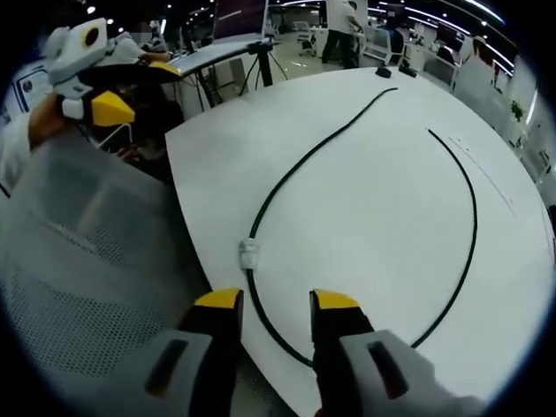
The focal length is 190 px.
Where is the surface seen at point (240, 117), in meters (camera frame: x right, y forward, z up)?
(-0.081, 0.367, 0.200)

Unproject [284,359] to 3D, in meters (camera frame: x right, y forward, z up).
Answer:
(0.006, 0.137, -0.146)

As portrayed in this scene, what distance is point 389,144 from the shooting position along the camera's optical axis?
0.28 meters

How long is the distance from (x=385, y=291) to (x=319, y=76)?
1.988ft

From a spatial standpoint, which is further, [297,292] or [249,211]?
[249,211]

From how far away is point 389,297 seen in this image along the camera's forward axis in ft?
0.51

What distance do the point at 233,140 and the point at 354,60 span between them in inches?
140.80

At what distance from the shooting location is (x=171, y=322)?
14.7 centimetres

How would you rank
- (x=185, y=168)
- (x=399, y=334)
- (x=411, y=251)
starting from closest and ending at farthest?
(x=399, y=334) < (x=411, y=251) < (x=185, y=168)

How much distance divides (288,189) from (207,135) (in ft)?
0.75

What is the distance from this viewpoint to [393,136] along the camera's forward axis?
0.29m

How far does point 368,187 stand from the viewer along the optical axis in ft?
0.76

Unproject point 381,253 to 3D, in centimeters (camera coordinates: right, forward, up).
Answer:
(11.6, 18.2, -5.1)

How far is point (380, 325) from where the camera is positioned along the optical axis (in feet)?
0.46

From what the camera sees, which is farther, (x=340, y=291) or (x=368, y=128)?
(x=368, y=128)

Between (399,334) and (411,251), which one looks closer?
(399,334)

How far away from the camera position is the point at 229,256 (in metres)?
0.20

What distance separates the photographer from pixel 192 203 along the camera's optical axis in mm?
252

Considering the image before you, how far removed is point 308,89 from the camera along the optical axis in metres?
0.42

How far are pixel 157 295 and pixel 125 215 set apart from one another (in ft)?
0.36

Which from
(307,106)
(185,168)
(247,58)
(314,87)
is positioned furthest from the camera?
(247,58)

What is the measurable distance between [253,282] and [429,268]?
0.21 metres

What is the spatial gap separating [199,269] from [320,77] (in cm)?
60.7
